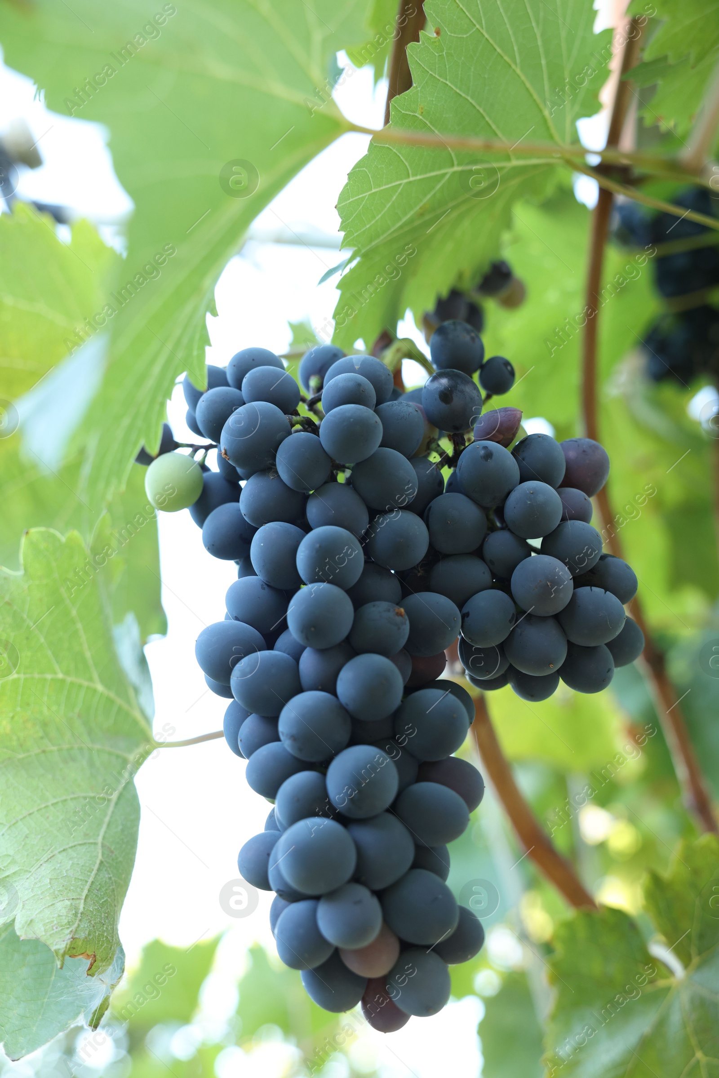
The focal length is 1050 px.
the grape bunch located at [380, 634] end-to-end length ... 165 mm
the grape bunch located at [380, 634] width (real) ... 110 mm
